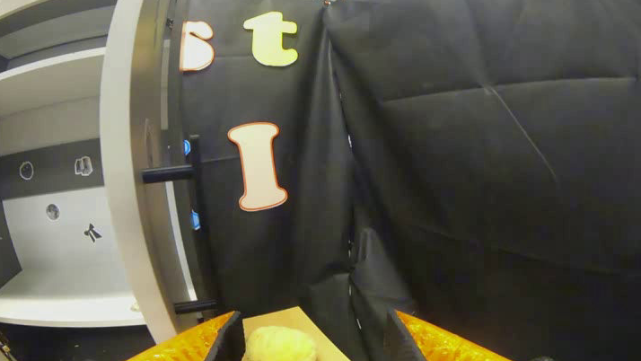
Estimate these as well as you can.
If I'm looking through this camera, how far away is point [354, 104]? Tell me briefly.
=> Roughly 943 millimeters.
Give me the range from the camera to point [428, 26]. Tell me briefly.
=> Its depth is about 607 millimeters.
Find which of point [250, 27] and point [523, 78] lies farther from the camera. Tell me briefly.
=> Point [250, 27], by depth.
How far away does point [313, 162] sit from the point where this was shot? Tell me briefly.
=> About 992 millimeters.
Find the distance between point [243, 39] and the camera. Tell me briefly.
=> About 876 millimeters from the camera.
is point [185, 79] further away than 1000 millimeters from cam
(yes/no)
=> No
